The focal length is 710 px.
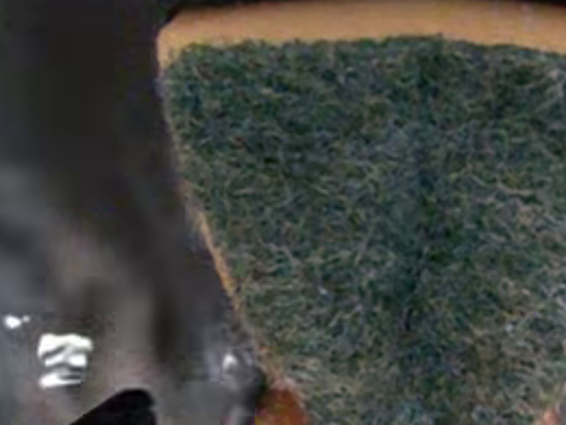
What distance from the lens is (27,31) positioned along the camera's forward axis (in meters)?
0.10

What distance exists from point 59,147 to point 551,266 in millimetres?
69

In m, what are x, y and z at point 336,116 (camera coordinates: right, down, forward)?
(0.006, -0.011, 0.080)

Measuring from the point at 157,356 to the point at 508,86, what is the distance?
2.74 inches

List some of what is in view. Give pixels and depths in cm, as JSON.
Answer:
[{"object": "sponge", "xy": [416, 269], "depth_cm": 8.5}]

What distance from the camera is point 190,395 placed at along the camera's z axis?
0.12 m

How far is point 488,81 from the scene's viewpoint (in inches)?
3.02

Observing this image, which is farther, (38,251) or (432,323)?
(38,251)

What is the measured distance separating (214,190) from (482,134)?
3.2 centimetres

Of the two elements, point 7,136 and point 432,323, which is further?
point 7,136

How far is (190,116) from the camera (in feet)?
0.27

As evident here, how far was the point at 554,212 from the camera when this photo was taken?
0.08 meters

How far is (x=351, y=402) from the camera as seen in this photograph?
89 millimetres

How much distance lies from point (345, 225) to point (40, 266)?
52mm

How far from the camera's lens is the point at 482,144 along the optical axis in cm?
7.9

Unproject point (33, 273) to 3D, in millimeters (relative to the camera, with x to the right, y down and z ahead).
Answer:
(-36, 9, 113)

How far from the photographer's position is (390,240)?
83 mm

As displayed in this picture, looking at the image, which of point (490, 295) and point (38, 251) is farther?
point (38, 251)
